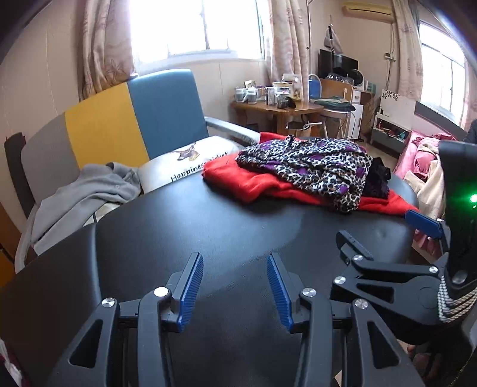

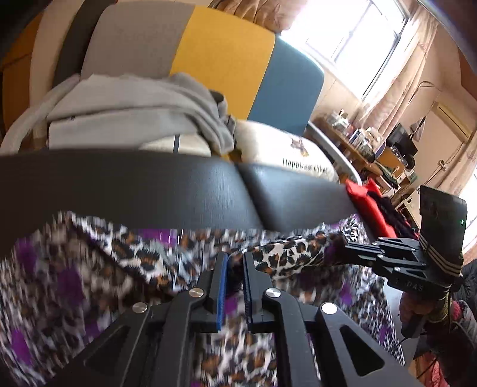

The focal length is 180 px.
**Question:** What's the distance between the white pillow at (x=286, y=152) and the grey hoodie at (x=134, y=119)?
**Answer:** 19.7 inches

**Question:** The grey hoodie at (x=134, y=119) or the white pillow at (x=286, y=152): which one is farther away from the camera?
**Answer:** The white pillow

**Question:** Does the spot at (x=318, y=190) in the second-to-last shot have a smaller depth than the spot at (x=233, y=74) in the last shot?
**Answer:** Yes

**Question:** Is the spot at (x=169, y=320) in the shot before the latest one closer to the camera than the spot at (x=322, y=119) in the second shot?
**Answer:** Yes

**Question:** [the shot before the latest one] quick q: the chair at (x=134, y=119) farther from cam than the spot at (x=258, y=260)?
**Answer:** Yes

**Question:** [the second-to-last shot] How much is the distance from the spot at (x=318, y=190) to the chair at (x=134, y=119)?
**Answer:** 33.9 inches

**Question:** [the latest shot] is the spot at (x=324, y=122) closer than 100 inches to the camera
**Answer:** Yes

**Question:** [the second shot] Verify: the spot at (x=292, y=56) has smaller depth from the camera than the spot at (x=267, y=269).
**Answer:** No

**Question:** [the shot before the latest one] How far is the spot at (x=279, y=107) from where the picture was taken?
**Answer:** 40.1 inches

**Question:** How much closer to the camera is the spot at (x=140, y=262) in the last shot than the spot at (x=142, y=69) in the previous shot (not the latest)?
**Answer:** 25.7 inches

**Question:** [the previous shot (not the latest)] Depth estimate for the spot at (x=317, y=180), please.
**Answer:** 14.6 inches

